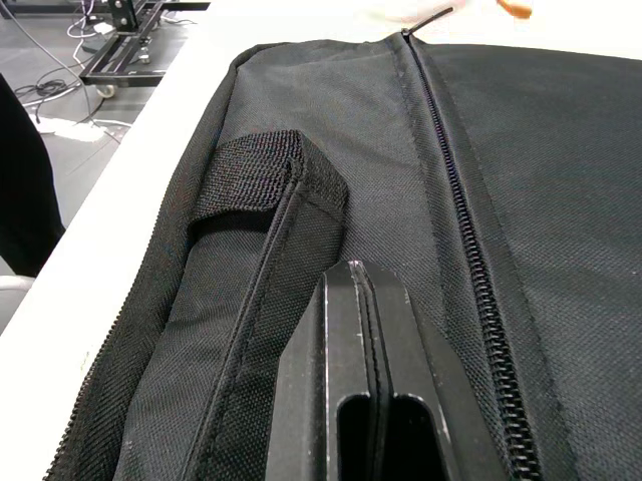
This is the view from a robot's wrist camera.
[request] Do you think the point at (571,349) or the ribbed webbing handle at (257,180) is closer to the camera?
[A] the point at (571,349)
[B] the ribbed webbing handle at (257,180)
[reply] [A]
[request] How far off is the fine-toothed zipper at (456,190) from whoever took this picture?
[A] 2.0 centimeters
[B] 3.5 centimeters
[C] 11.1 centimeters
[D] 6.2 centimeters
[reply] [C]
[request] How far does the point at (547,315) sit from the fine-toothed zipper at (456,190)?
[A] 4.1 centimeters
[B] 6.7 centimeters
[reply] [A]
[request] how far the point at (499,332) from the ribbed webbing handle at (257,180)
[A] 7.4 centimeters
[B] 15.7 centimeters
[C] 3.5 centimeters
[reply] [A]
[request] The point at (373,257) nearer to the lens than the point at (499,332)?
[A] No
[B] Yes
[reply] [A]
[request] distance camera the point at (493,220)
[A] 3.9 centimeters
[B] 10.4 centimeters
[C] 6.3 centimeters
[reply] [B]
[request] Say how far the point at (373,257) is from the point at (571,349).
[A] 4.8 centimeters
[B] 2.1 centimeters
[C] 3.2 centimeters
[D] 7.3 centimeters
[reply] [A]
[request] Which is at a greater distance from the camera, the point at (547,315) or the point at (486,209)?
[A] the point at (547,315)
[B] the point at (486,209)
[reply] [B]
